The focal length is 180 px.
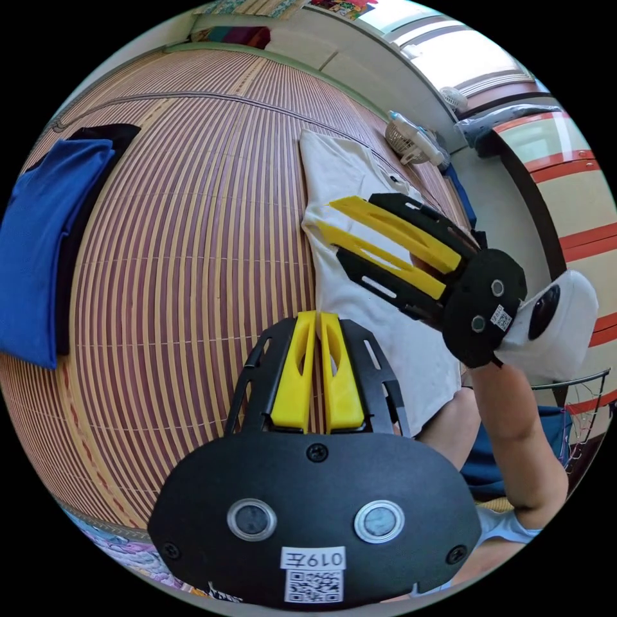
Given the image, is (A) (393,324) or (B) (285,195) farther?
(A) (393,324)

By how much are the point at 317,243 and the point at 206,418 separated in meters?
0.279

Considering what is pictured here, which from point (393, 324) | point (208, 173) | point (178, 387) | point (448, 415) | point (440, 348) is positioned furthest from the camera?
point (448, 415)

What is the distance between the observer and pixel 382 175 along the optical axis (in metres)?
0.420

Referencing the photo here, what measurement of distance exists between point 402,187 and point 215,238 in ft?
2.007

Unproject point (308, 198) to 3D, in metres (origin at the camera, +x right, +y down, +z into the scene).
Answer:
(-0.005, -0.198, 0.274)

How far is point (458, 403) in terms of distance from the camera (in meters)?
0.602

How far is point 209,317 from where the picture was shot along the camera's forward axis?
188mm

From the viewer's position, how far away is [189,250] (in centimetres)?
18.1

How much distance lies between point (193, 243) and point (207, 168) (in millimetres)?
136

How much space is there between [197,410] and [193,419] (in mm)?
13

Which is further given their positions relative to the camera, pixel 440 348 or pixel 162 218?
pixel 440 348

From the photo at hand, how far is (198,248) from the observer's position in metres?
0.187

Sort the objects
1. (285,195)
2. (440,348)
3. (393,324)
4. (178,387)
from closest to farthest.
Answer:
(178,387) < (285,195) < (393,324) < (440,348)

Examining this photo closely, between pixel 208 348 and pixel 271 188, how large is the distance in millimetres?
255

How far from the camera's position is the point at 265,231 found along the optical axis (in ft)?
0.774

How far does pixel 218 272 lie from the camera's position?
19.8cm

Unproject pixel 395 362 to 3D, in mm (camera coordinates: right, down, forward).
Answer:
(179, 102, 357)

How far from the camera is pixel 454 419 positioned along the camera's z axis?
567mm

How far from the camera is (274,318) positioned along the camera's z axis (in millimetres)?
229

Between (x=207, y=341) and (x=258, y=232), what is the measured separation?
0.158m

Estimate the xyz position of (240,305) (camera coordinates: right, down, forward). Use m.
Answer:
(-0.087, -0.011, 0.209)

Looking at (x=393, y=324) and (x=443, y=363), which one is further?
(x=443, y=363)
